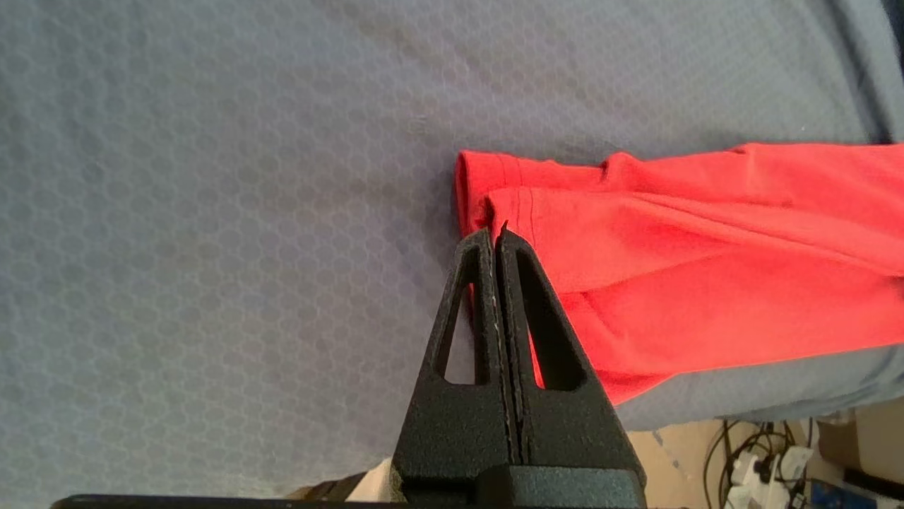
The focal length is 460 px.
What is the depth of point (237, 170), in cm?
16.5
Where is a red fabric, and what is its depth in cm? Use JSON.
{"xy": [720, 255], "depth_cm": 26.6}
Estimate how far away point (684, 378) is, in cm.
29.0
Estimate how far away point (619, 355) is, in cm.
21.5
